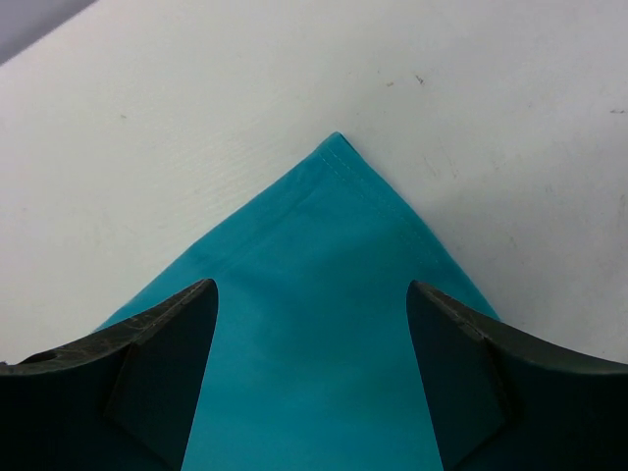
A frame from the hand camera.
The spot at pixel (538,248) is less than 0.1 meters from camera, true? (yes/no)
No
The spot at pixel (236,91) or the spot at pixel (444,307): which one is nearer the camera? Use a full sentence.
For the spot at pixel (236,91) versus the spot at pixel (444,307), closer to the camera is the spot at pixel (444,307).
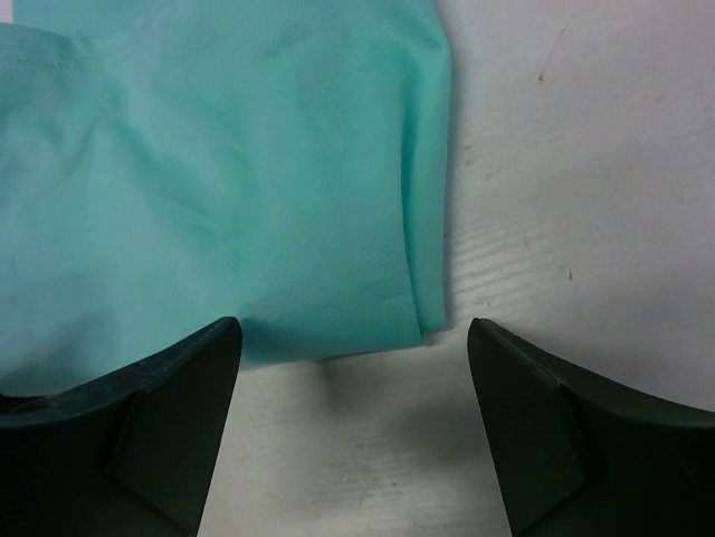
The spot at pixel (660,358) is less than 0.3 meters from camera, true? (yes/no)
Yes
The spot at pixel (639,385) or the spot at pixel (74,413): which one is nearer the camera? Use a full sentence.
For the spot at pixel (639,385) versus the spot at pixel (74,413), closer to the camera is the spot at pixel (74,413).
